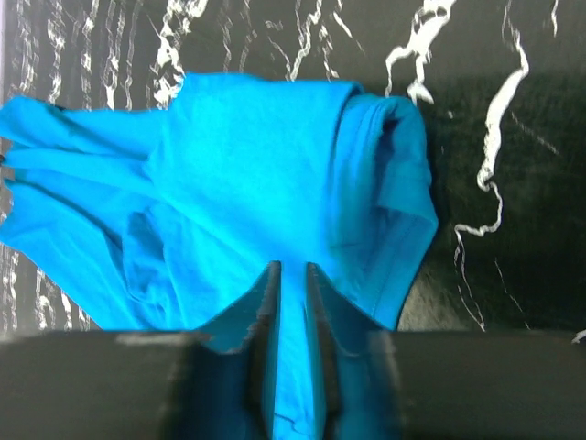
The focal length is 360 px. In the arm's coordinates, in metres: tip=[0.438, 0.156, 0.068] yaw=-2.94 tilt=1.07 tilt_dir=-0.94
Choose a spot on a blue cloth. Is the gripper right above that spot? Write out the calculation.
Blue cloth: pixel (156, 213)
Where the gripper would land: (332, 266)
Error right in the picture ~ -0.177 m
Error up in the picture ~ 0.037 m
Picture right, in the arm's axes = (cos(yaw), sin(yaw)) = (cos(-2.94), sin(-2.94)) = (-0.980, -0.200)
Picture up, in the arm's axes = (-sin(yaw), cos(yaw)) = (0.200, -0.980)
Move = error right * picture right + error up * picture up = -0.177 * (-0.980, -0.200) + 0.037 * (0.200, -0.980) = (0.181, -0.001) m
Target = tip + move = (0.438, 0.156) + (0.181, -0.001) = (0.619, 0.155) m
Length of the move = sqrt(0.181**2 + (-0.001)**2) = 0.181 m
Lined up (within 0.02 m)? 0.181 >= 0.02, so no
